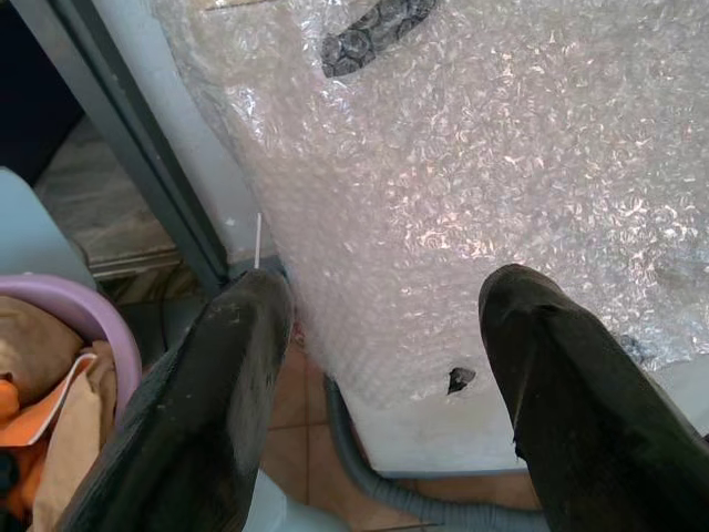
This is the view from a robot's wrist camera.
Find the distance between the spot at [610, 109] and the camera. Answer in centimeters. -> 20.2 centimeters.
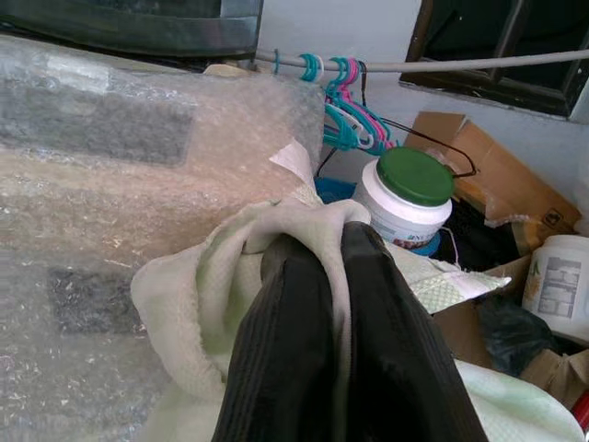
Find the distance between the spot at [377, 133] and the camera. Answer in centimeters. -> 63.8 centimeters.
